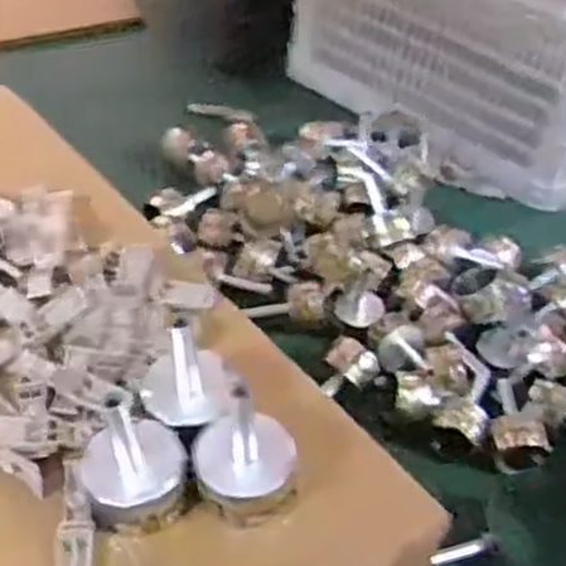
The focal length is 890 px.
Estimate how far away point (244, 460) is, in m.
0.52
